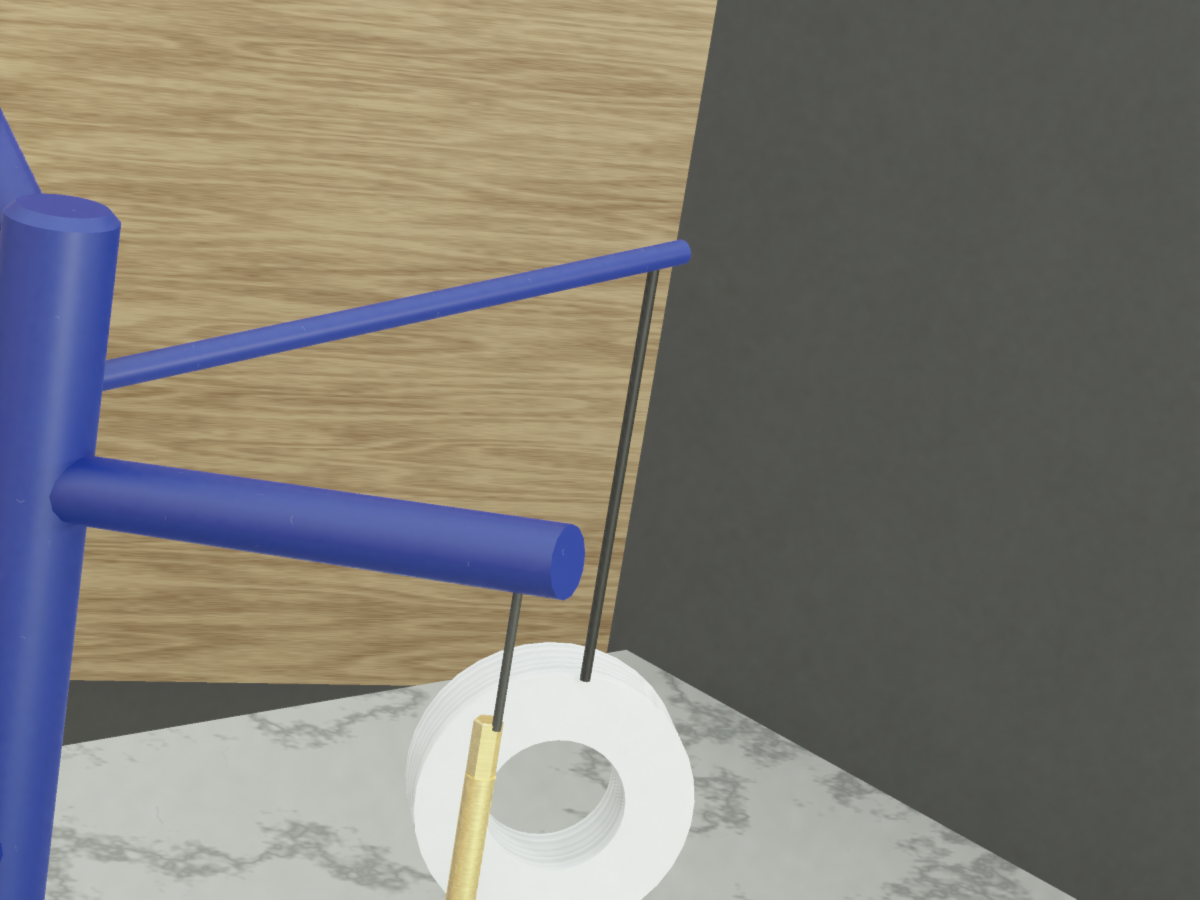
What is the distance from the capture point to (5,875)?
21.34 inches

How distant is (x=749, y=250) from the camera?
1257 mm

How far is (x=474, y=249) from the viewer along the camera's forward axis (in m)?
2.822

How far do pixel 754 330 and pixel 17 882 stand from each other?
0.747m

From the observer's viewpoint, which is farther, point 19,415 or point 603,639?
point 603,639

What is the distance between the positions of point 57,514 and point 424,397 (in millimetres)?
2334

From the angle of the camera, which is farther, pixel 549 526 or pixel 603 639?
pixel 603 639

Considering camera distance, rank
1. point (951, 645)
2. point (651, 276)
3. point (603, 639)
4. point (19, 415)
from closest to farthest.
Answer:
1. point (19, 415)
2. point (651, 276)
3. point (951, 645)
4. point (603, 639)

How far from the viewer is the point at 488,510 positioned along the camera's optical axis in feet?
9.569

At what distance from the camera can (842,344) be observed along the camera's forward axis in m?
1.222

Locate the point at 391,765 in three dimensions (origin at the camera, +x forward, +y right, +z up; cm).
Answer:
(117.2, -8.2, -12.4)

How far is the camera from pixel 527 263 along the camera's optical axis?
284.4 centimetres

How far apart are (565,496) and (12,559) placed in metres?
2.417

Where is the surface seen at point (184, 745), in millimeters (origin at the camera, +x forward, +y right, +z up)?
(1159, -162, -115)

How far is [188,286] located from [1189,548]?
1.756 metres

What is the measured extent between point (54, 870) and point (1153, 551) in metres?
0.418

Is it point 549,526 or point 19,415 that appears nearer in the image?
point 549,526

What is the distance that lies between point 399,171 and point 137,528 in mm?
2275

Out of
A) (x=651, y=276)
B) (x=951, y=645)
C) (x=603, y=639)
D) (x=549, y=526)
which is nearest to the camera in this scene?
(x=549, y=526)

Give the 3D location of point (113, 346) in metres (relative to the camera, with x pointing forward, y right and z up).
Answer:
(2.736, -0.447, 0.095)

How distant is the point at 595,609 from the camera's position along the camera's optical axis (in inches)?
25.71

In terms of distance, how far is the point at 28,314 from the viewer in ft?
1.675

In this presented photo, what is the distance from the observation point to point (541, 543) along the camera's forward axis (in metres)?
0.480
